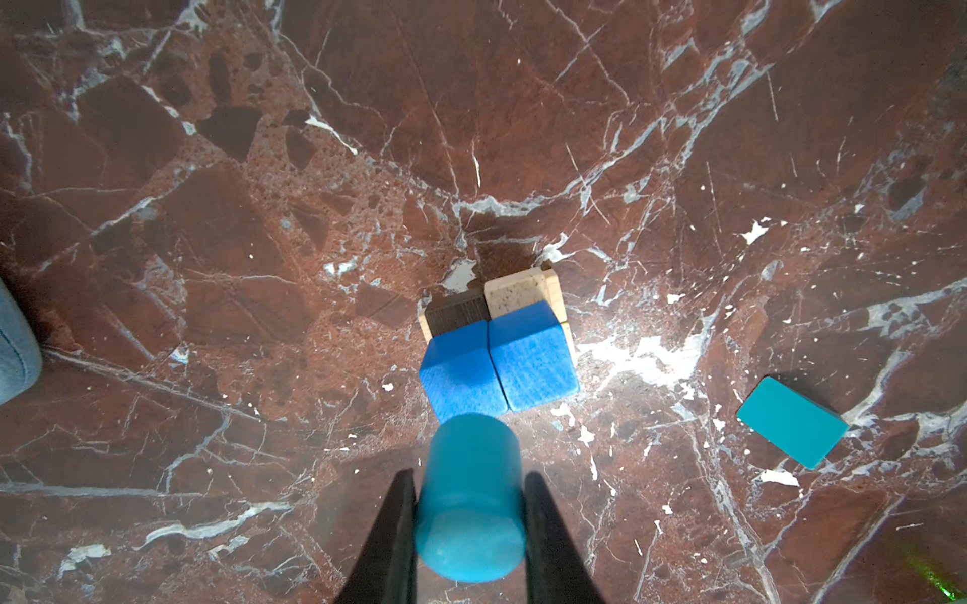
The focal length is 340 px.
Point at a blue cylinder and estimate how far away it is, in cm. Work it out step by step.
Pixel: (471, 496)
Opposite edges: (419, 498), (523, 498)
Size in pixels = 523 − 419 = 104 px
True size ≈ 2.6 cm
Depth = focal length × true size ÷ size in pixels = 340 × 2.6 ÷ 104 = 8.5 cm
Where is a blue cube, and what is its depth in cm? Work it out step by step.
Pixel: (529, 343)
Opposite edges: (496, 369), (567, 343)
Size in pixels = √((567 − 496)² + (369 − 343)²) = 76 px
True size ≈ 3.0 cm
Depth = focal length × true size ÷ size in pixels = 340 × 3.0 ÷ 76 = 13.4 cm
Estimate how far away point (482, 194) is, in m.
0.174
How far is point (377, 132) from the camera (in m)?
0.166
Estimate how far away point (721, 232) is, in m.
0.179
